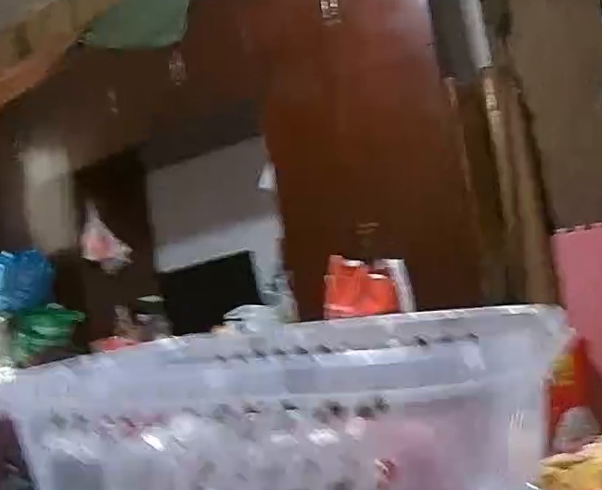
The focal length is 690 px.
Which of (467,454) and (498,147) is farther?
(498,147)

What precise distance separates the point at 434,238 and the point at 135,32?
176.3 cm

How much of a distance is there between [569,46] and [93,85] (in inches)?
88.87

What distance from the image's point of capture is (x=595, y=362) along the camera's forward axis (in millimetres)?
2567

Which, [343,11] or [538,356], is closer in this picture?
[538,356]

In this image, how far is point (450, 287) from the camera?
250.0cm

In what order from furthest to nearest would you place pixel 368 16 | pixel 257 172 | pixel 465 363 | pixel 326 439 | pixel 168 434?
pixel 257 172
pixel 368 16
pixel 168 434
pixel 326 439
pixel 465 363

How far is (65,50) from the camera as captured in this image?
3.451 meters

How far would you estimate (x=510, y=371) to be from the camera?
0.229 m

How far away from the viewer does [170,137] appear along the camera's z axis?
127.95 inches

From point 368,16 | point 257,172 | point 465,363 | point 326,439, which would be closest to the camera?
point 465,363

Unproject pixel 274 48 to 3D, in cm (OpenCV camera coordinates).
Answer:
(-12.6, -83.2, 285.4)

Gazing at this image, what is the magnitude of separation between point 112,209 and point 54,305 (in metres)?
0.589

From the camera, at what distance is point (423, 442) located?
0.768 ft

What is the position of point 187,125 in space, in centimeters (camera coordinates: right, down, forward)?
(-51.9, -55.4, 312.8)

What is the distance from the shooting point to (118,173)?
3.631 metres

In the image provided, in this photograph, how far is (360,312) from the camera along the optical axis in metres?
2.581

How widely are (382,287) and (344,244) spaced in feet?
0.833

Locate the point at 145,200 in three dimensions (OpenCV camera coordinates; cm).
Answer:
(-85.9, -26.1, 377.5)

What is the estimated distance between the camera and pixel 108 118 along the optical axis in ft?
10.885

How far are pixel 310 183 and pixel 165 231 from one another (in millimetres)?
1223

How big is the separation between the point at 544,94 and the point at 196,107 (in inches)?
59.37

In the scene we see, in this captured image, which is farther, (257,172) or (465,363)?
(257,172)
